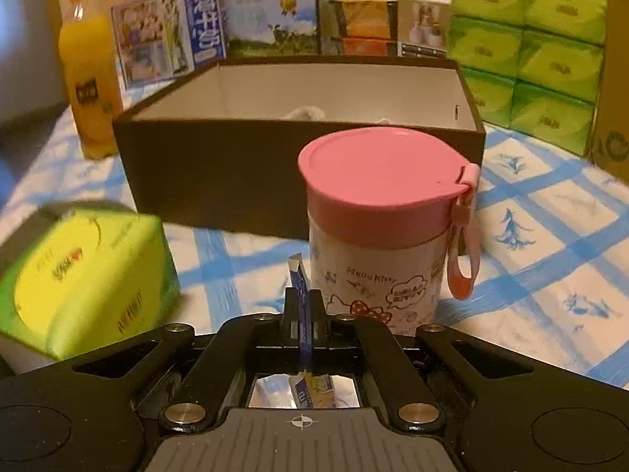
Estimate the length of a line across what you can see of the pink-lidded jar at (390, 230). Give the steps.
Actual span ≈ 9.1 cm
Endpoints: (310, 239), (475, 221)
Apparent span = √((475 - 310)² + (239 - 221)²) = 166 px
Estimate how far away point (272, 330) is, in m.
0.099
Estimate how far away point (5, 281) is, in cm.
21.5
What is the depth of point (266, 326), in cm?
9.8
